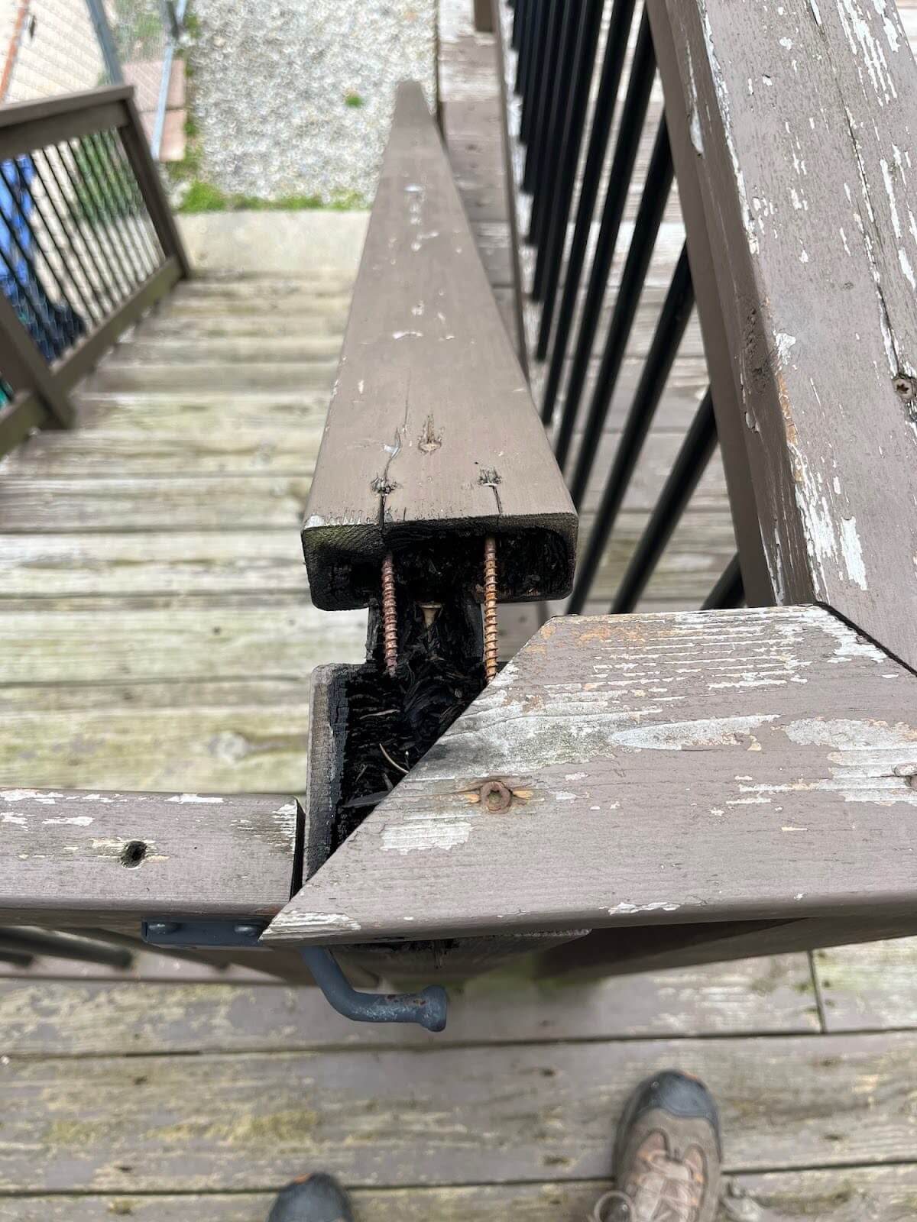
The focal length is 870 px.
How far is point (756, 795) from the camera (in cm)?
24.0
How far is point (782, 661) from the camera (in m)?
0.257
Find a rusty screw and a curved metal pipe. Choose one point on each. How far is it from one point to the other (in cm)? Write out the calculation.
Rusty screw: at (490, 608), depth ≈ 29.2 cm
Curved metal pipe: at (374, 1002), depth ≈ 33.6 cm
Difference in the image plane ≈ 15.9 cm
Depth difference = 33.6 − 29.2 = 4.4 cm
Total distance = √(difference in the image plane² + depth difference²) = √(15.9² + 4.4²) = 16.5 cm
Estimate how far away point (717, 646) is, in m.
0.259
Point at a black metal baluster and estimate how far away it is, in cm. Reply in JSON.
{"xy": [607, 232], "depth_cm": 55.5}
